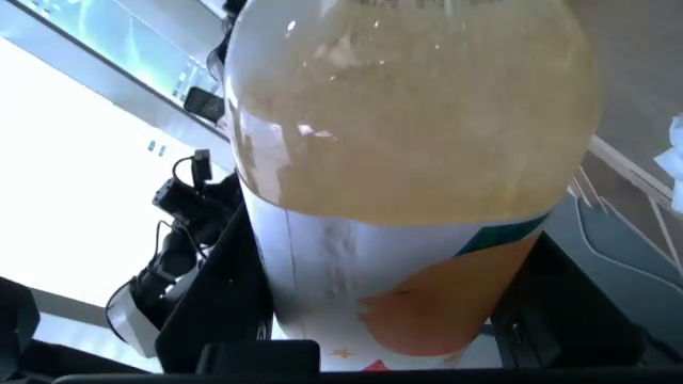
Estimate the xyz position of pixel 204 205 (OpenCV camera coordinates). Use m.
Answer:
(-0.221, 0.027, 0.564)

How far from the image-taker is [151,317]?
1.946 ft

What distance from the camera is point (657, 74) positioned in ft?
1.574

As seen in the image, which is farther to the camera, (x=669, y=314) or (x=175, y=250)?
(x=669, y=314)

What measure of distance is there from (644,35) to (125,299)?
0.931 metres

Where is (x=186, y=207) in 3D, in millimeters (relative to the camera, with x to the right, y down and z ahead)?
(-249, 30, 559)

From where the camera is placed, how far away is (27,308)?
24.1 centimetres

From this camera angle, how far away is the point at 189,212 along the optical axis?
1.841ft

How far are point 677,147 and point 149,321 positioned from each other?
77.4 cm

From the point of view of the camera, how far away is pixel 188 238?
1.873 ft

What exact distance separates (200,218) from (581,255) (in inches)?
39.86

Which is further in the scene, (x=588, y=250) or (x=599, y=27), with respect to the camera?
(x=588, y=250)

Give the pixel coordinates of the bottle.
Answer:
(415, 139)

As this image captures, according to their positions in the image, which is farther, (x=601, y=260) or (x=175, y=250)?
(x=601, y=260)

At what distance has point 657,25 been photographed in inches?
20.26

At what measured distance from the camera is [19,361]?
0.772 ft

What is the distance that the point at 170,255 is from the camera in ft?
1.898

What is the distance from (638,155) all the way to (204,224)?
628 mm
